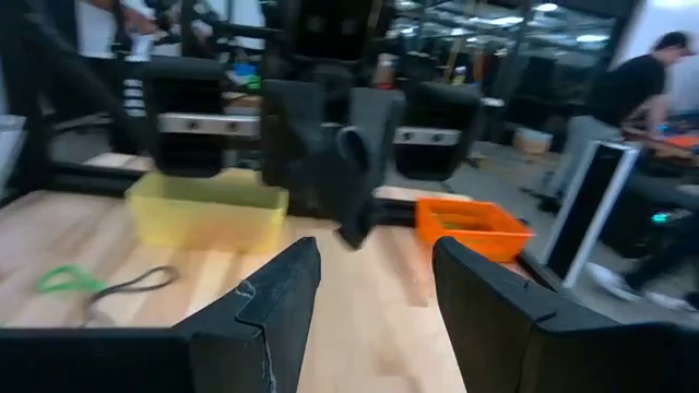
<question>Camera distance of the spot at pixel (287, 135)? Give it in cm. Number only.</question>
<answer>17.7</answer>
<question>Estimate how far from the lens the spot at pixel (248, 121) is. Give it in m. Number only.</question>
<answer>0.187</answer>
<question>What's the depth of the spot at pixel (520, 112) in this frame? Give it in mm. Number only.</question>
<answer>4737</answer>
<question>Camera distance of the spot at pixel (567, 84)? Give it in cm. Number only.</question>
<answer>457.3</answer>
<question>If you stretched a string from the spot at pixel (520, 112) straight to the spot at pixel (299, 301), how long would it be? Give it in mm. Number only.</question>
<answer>5317</answer>
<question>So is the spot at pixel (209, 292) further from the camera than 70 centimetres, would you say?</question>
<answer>no</answer>
